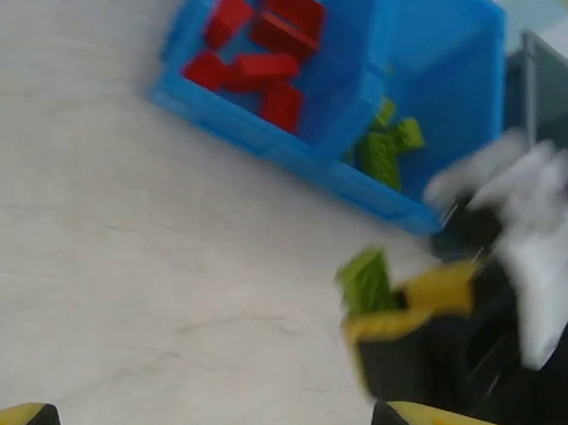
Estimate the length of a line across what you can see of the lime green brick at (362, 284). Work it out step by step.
Physical size ≈ 2.9 cm
Edges: (342, 291), (390, 276)
Size in pixels = √((390 − 342)² + (291 − 276)²) = 50 px
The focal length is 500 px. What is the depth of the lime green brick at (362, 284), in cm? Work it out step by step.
Depth = focal length × physical size / size in pixels = 500 × 2.9 / 50 = 29.0 cm
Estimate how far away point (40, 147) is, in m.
0.375
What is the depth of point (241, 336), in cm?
41.5
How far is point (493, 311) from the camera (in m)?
0.200
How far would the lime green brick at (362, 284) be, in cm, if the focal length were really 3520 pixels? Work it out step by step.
Depth = focal length × physical size / size in pixels = 3520 × 2.9 / 50 = 204.2 cm
